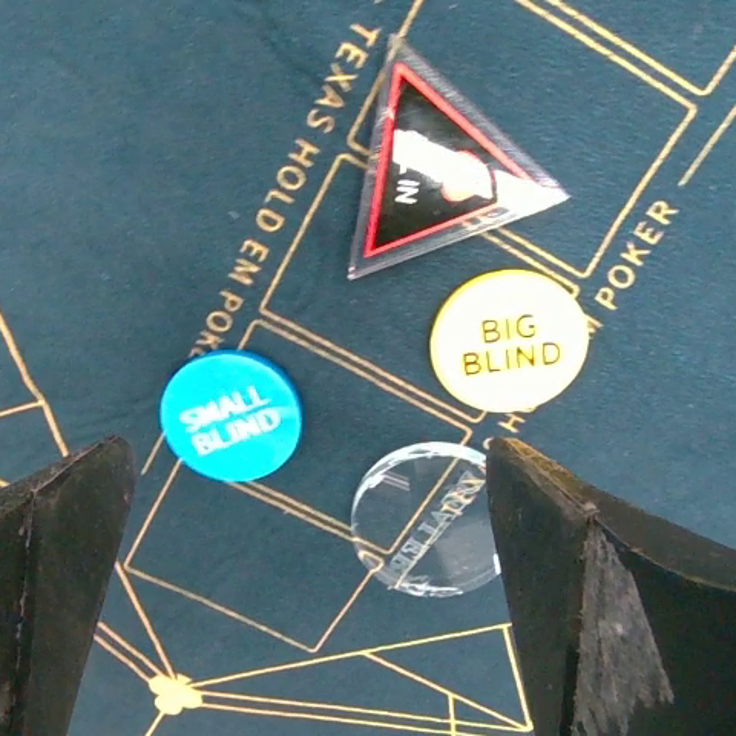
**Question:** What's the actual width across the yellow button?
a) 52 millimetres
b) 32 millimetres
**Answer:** a)

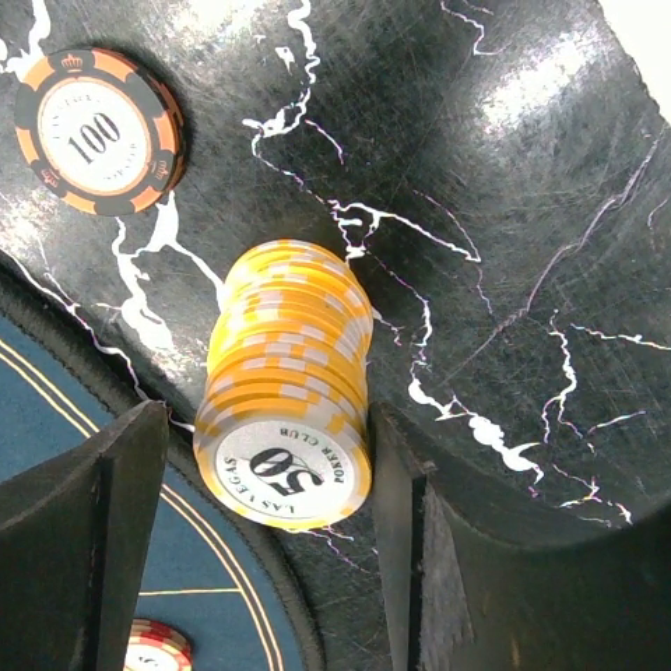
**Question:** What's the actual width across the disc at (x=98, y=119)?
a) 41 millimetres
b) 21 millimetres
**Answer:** a)

